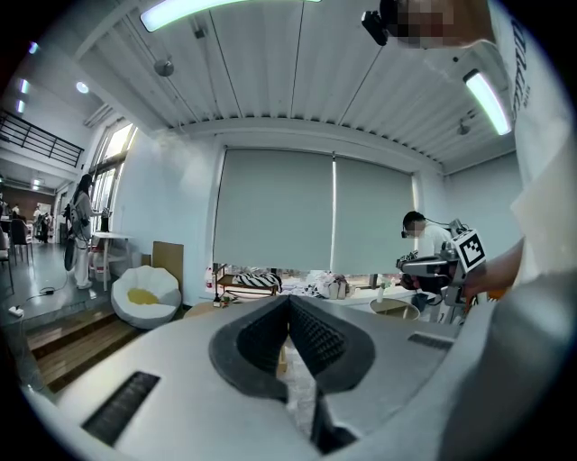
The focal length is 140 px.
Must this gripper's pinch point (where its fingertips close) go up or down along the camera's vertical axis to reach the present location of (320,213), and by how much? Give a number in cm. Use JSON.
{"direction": "up", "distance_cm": 29.4}

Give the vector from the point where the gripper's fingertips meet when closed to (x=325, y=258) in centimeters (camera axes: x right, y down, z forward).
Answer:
(52.8, 35.5, 179.0)

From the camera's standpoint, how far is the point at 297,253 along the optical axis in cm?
188.5

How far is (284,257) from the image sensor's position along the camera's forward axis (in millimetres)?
1876

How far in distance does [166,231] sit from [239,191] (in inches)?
49.74

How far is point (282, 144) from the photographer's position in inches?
73.57

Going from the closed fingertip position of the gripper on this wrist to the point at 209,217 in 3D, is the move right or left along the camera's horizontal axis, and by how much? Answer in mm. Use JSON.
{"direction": "left", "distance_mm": 1083}

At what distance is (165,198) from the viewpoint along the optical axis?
163.1 centimetres

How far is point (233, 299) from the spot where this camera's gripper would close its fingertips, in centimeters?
136.5

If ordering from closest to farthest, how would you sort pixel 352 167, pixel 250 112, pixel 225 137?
pixel 250 112 < pixel 225 137 < pixel 352 167

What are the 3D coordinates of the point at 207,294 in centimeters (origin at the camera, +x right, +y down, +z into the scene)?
(-110.1, 89.0, 162.2)

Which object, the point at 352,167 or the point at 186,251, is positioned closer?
the point at 186,251

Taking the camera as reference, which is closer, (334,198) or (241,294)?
(241,294)

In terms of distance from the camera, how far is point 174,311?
1.203 metres

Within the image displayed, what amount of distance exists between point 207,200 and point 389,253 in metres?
2.880

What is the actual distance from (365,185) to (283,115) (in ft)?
5.400

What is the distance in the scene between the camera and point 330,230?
1.917 meters

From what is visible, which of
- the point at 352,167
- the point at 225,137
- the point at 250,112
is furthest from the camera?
the point at 352,167

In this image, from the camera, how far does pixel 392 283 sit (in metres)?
1.950

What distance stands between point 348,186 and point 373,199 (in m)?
0.484

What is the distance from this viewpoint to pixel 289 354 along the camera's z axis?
1066 mm

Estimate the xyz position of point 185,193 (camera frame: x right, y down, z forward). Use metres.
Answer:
(-1.466, -0.538, 1.649)

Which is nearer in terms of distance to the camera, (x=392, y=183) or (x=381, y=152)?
(x=381, y=152)

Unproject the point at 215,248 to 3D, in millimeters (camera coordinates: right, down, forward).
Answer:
(-1061, 256, 1845)

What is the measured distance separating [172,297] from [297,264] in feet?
5.733

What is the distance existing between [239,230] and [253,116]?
171.1 cm

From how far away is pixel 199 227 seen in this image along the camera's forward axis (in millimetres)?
1648
